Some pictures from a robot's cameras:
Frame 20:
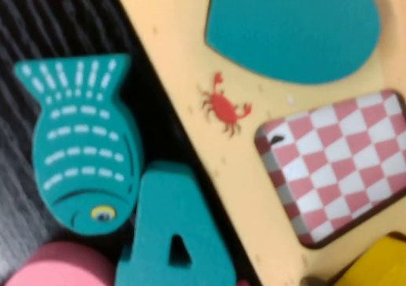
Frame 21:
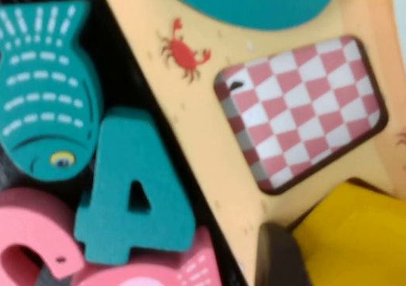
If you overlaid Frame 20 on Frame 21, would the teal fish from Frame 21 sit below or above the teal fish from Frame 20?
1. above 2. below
1. above
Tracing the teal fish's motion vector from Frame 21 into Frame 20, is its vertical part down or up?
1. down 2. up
1. down
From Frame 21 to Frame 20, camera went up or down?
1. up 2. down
1. up
